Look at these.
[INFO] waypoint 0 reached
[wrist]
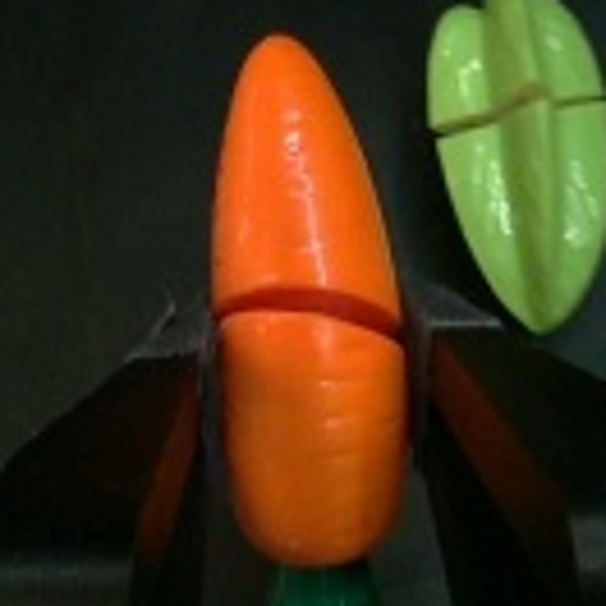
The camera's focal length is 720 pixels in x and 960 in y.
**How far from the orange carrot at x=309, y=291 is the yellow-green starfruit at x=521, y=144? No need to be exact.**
Looks like 4 inches.

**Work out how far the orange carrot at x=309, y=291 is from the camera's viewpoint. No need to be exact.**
Its depth is about 5 inches.

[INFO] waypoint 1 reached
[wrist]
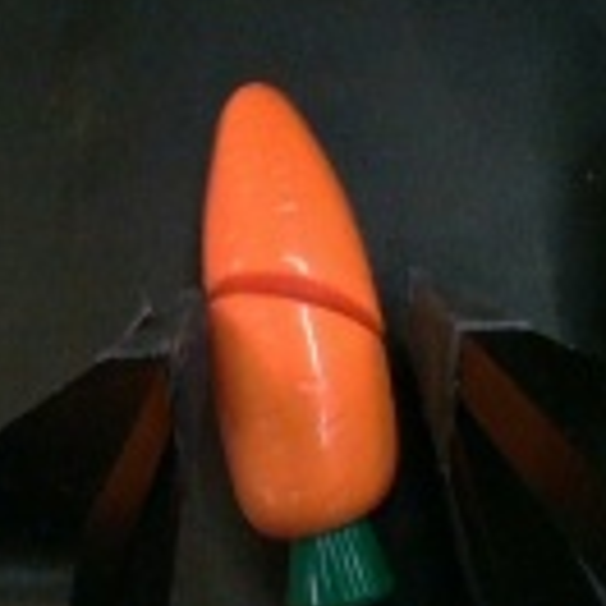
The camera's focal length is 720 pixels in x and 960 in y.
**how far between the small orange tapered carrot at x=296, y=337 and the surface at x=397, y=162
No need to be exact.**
Somewhere around 2 inches.

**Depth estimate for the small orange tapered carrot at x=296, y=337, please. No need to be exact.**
Estimated at 6 inches.

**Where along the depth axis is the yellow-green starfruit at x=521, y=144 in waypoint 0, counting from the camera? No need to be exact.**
8 inches.

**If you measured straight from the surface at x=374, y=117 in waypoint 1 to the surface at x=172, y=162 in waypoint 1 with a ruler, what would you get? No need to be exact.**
Best guess: 2 inches.

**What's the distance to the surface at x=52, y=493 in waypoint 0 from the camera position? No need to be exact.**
I'd estimate 3 inches.

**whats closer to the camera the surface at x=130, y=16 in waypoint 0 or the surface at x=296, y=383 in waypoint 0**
The surface at x=296, y=383 in waypoint 0.

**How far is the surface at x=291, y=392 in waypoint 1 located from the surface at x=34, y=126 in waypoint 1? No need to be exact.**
4 inches

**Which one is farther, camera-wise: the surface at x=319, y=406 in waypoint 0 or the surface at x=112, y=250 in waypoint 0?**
The surface at x=112, y=250 in waypoint 0.

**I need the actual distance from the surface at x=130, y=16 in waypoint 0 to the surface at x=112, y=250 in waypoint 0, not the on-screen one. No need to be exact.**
The distance is about 3 inches.

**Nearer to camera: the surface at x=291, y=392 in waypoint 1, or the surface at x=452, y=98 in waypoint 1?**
Going with the surface at x=291, y=392 in waypoint 1.

